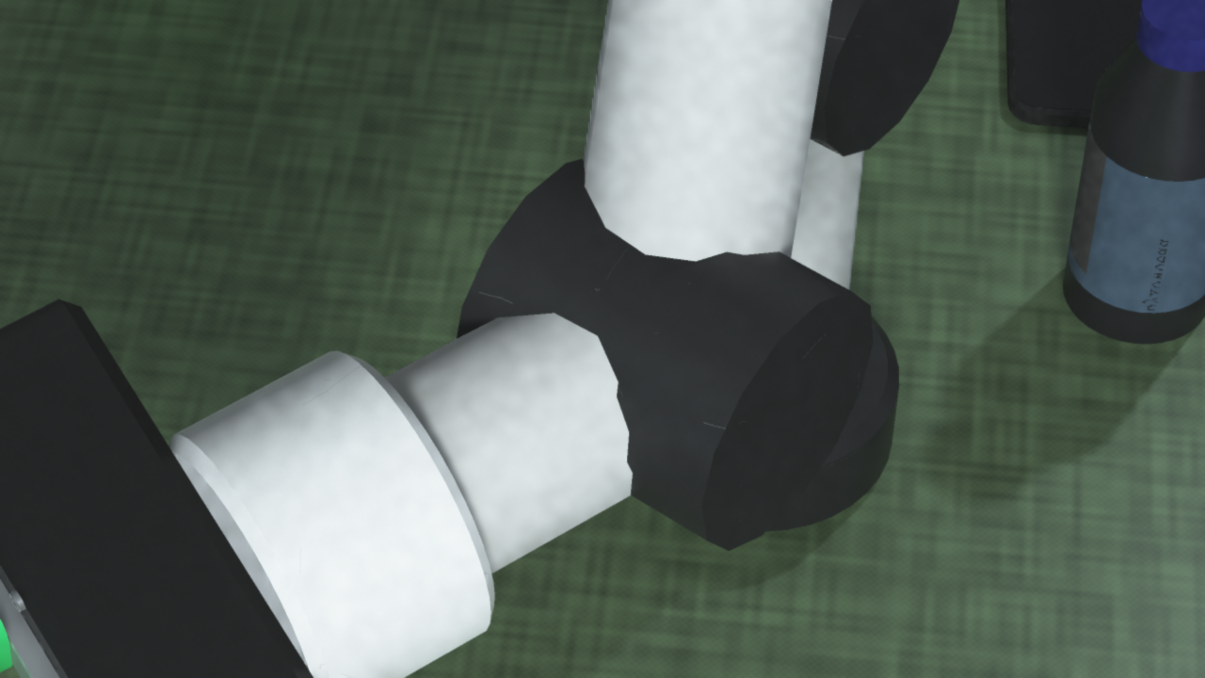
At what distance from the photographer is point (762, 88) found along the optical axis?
0.791m

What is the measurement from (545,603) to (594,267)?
282 mm

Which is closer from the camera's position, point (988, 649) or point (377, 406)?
point (377, 406)

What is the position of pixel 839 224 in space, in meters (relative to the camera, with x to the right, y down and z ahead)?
(0.071, -0.034, 1.013)

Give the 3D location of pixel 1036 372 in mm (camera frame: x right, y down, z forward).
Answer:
(145, 11, 1128)

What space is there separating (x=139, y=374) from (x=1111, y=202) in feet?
1.061

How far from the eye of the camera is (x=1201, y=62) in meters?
1.062

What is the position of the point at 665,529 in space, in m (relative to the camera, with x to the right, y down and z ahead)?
(0.020, 0.061, 1.076)

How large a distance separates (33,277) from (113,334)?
0.131 feet

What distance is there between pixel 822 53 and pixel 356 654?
7.24 inches

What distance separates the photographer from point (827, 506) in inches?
42.15

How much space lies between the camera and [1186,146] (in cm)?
107.5

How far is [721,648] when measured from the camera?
1.042 meters

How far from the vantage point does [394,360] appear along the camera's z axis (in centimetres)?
112.5

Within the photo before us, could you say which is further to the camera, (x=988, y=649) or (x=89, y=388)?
(x=988, y=649)

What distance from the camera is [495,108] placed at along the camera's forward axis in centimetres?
121.4

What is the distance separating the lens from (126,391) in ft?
2.545

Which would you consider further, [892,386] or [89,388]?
[892,386]

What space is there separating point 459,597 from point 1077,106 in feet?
1.665

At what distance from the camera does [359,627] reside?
2.471 feet
